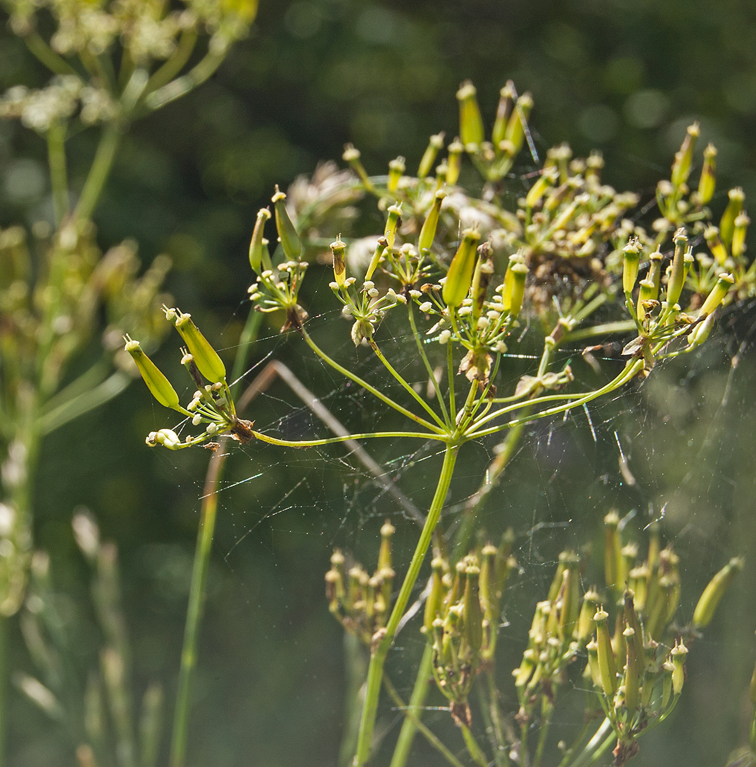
The distance between the lens and the sunlit seed pod near x=605, y=654 is 4 inches.
Checking the slender stem near x=367, y=386 against the spot at x=701, y=563, the farther from the camera turns out to be the spot at x=701, y=563.
The camera sees the green seed pod near x=473, y=610 at a depth of 4 inches.
